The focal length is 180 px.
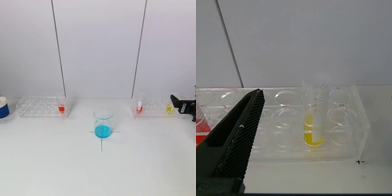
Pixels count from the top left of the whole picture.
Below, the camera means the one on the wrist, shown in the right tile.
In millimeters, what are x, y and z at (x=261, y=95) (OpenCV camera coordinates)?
(-22, -2, 123)

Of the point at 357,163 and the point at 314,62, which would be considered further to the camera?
the point at 314,62

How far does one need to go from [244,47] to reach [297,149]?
203 mm

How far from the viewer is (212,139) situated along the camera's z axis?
0.086 metres

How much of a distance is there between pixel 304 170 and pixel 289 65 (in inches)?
7.72

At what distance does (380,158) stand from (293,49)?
0.230 metres

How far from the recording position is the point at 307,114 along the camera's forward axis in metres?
0.215

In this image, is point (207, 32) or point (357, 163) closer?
point (357, 163)

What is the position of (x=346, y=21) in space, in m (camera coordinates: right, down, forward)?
(0.088, -0.127, 0.288)

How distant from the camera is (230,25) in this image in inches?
11.98

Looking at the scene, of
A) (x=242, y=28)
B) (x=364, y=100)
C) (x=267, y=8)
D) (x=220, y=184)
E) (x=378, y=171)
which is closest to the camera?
(x=220, y=184)

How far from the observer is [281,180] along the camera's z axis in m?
0.226

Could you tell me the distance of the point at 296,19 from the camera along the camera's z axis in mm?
291

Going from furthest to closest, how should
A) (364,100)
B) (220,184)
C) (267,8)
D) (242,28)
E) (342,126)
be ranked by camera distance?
1. (364,100)
2. (242,28)
3. (267,8)
4. (342,126)
5. (220,184)

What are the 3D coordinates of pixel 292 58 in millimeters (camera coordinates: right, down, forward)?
(-2, -74, 337)

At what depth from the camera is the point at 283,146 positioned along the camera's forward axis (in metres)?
0.254

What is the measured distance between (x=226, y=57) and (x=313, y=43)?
0.162 meters

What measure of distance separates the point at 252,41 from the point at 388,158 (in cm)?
28.9

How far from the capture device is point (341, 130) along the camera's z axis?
0.254m

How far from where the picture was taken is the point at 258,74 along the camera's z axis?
1.196 ft

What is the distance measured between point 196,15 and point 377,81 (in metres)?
0.349

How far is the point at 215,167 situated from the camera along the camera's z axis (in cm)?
7.0

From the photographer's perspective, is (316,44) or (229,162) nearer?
(229,162)
